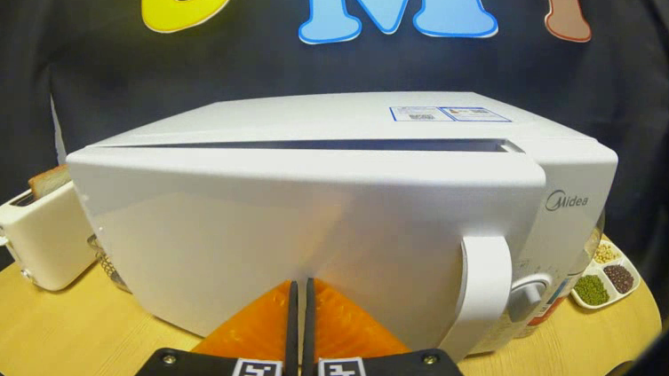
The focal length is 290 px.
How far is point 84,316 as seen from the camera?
0.252m

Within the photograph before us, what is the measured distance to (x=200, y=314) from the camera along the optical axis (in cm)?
20.6

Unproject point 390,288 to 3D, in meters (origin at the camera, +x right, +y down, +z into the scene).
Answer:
(0.028, 0.056, 0.133)

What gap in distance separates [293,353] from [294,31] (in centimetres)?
53.9

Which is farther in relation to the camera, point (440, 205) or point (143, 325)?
point (143, 325)

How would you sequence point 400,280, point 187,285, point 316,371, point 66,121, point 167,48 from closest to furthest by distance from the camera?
point 316,371 → point 400,280 → point 187,285 → point 167,48 → point 66,121

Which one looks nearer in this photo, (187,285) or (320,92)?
(187,285)

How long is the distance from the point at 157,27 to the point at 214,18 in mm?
158

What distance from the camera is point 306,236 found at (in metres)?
0.126

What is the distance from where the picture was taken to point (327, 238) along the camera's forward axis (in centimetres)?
12.4

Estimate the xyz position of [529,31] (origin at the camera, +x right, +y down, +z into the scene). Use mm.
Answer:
(359, -303, 352)

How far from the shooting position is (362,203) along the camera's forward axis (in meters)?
0.112

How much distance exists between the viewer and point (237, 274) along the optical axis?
0.154 m

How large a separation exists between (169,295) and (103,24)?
0.786m

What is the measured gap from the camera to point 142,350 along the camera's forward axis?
225 mm

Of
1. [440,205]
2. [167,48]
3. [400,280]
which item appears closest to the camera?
[440,205]

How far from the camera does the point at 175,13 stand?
1.476 ft

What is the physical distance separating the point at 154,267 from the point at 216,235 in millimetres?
96

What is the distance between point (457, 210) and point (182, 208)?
5.15 inches

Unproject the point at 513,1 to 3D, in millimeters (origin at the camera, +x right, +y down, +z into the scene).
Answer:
(331, -362, 331)

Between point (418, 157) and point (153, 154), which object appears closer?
point (418, 157)

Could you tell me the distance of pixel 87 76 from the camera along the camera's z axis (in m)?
0.513

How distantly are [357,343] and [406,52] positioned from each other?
0.484m
